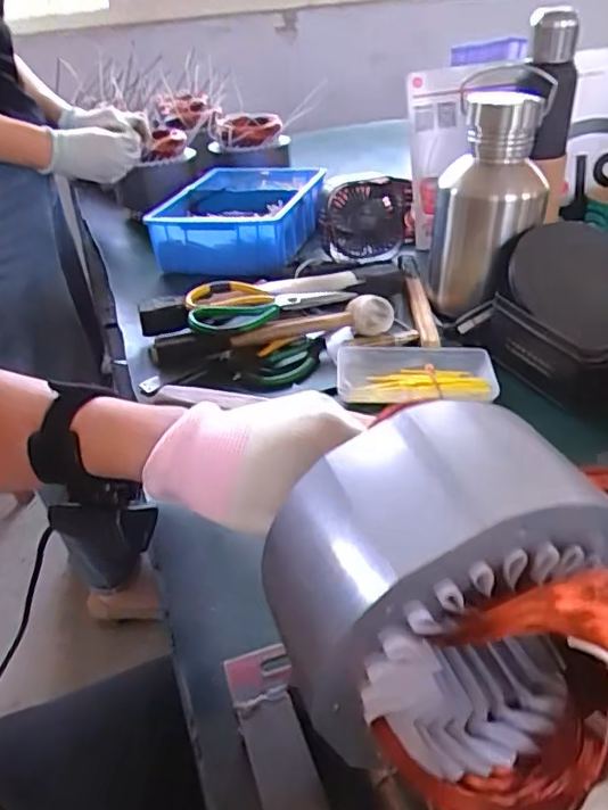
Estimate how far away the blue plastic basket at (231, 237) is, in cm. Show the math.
Edges: (142, 218), (318, 218)
Actual size ≈ 27.9 cm
Size in the image = 318 - 142 = 176 px
Focal length ≈ 630 px
Distance = focal length · actual size / size in the image = 630 · 27.9 / 176 = 99.9 cm
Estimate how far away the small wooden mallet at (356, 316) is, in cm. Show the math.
Edges: (231, 337), (393, 324)
Actual size ≈ 18.2 cm
Size in the image = √((393 - 231)² + (337 - 324)²) = 163 px
Distance = focal length · actual size / size in the image = 630 · 18.2 / 163 = 70.3 cm
